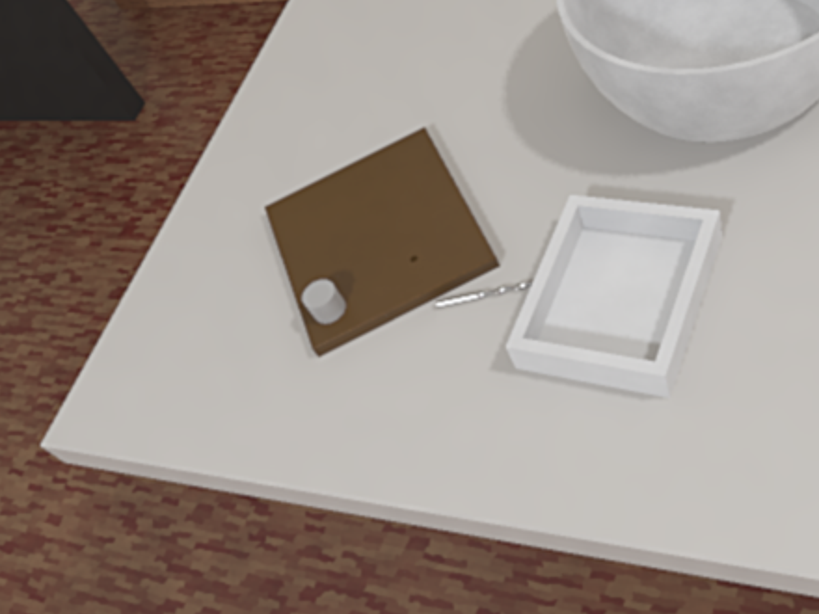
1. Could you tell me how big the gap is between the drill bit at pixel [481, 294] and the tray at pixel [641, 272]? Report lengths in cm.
1.1
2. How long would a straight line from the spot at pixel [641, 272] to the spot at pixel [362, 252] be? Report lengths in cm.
19.5
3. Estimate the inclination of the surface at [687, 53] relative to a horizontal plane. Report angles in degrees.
0
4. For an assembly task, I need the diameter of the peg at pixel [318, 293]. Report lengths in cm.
2.2
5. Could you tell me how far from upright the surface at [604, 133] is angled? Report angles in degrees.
90
